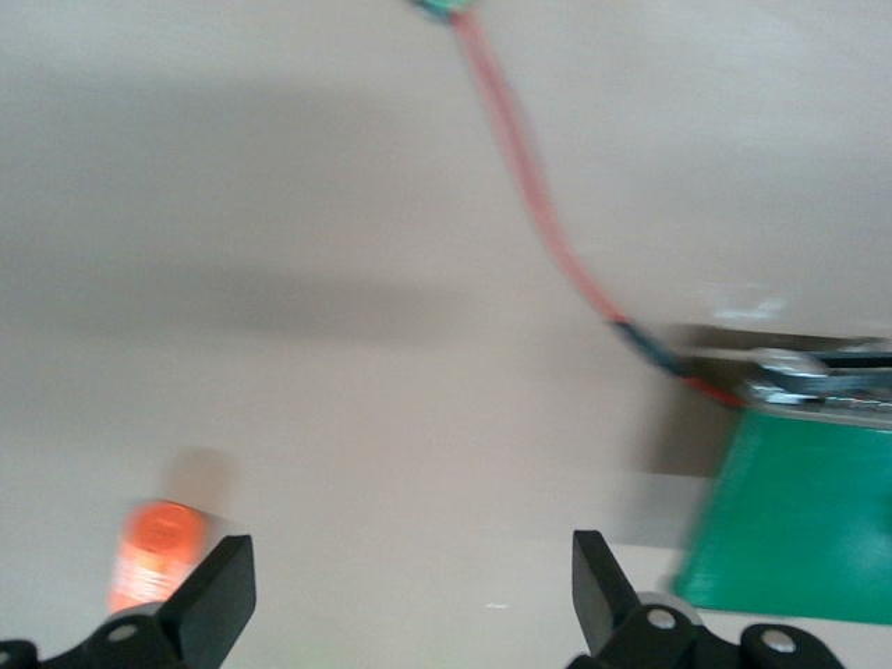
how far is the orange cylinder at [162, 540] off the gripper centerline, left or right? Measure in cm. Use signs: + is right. -19.0
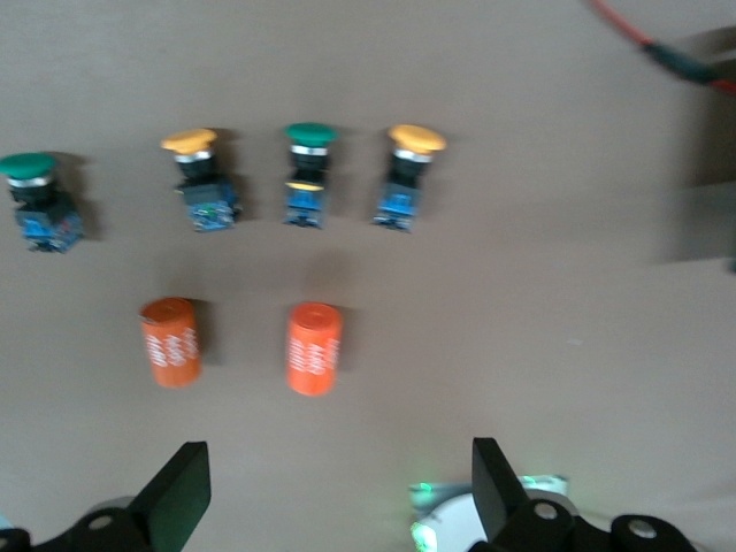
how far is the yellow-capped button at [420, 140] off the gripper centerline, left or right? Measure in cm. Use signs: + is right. 4.6
